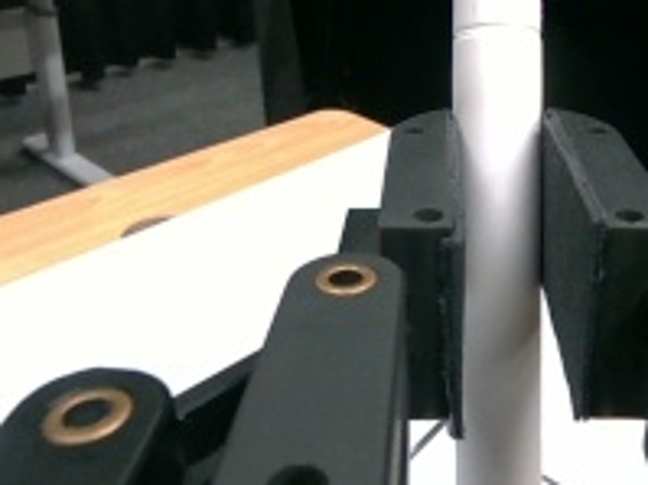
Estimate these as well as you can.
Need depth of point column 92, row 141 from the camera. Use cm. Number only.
216.3

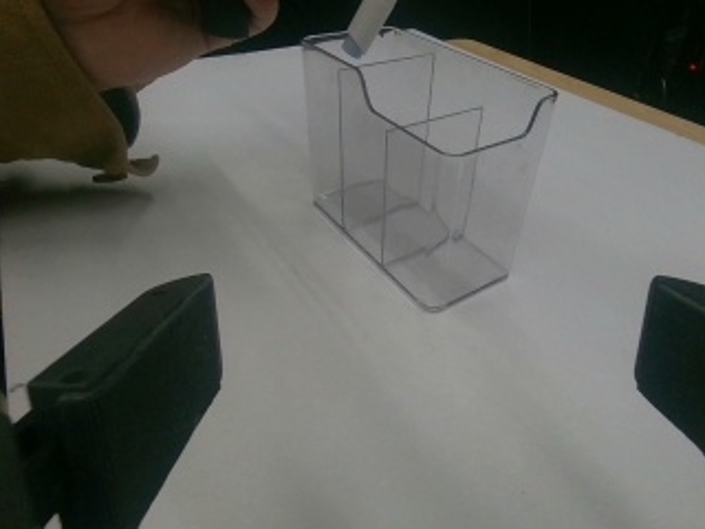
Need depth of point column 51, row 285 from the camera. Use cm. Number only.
25.1

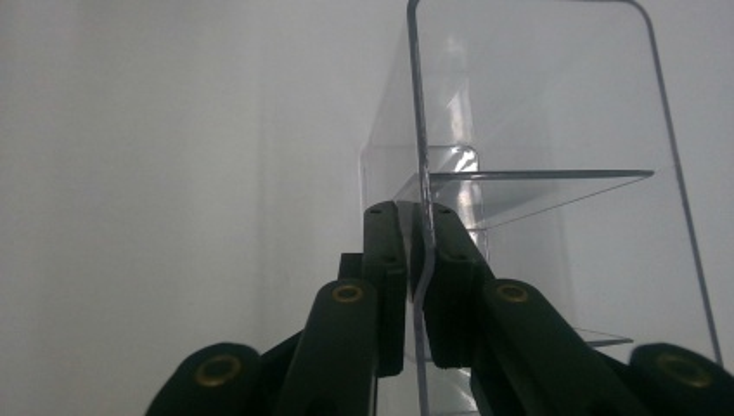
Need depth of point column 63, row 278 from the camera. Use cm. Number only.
15.4

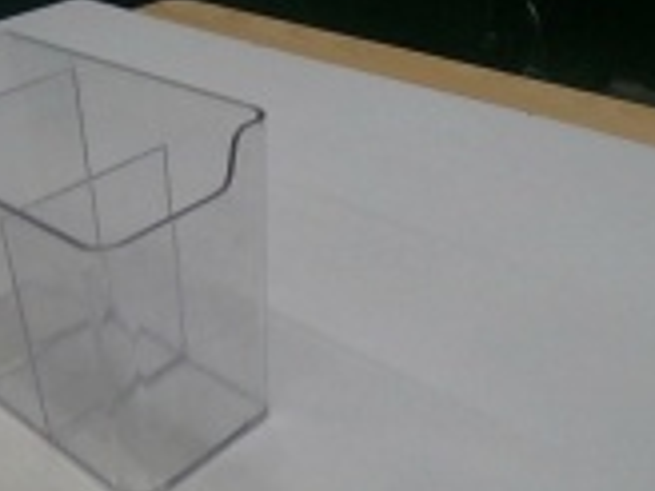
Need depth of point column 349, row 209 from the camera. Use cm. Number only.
40.4

